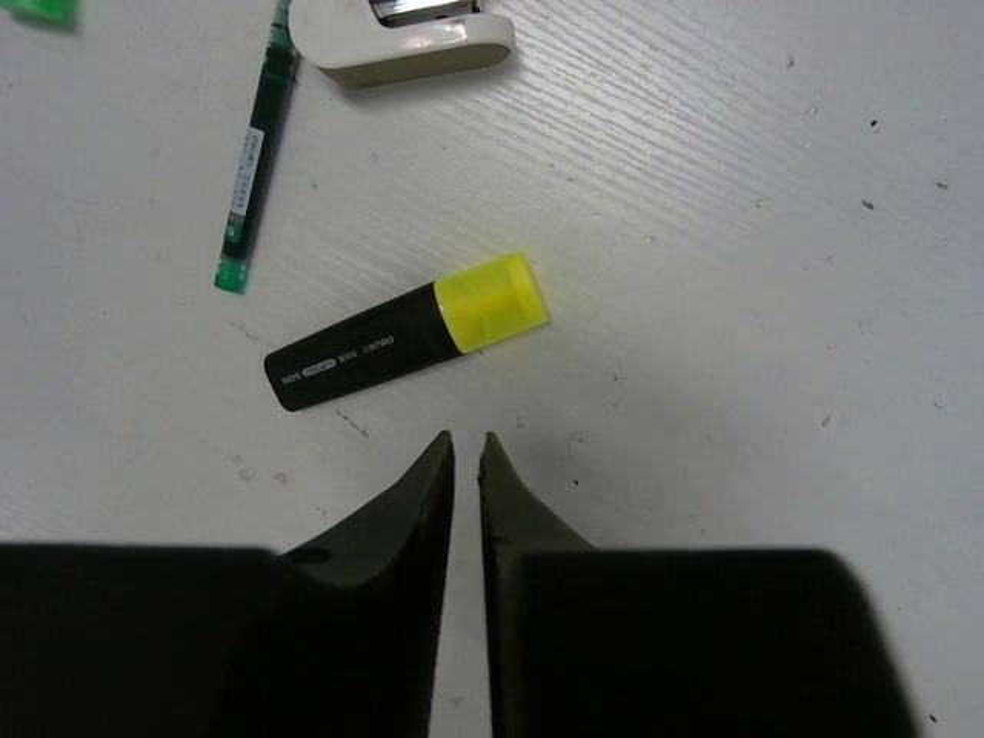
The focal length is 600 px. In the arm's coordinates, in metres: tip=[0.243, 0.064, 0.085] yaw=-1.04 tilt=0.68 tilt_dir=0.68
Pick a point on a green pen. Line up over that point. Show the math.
Green pen: pixel (282, 57)
Spot straight below the gripper: (501, 378)
Gap right in the picture ≈ -0.074 m
Gap up in the picture ≈ 0.111 m
Picture right, in the arm's axes = (cos(yaw), sin(yaw)) = (cos(-1.04), sin(-1.04)) = (0.506, -0.862)
Picture up, in the arm's axes = (-sin(yaw), cos(yaw)) = (0.862, 0.506)
Move = gap right * picture right + gap up * picture up = -0.074 * (0.506, -0.862) + 0.111 * (0.862, 0.506) = (0.058, 0.120) m
Target = tip + move = (0.243, 0.064) + (0.058, 0.120) = (0.301, 0.184) m
Length of the move = sqrt(0.058^2 + 0.120^2) = 0.133 m
Lined up to begin with (within 0.02 m)? 0.133 >= 0.02, so no
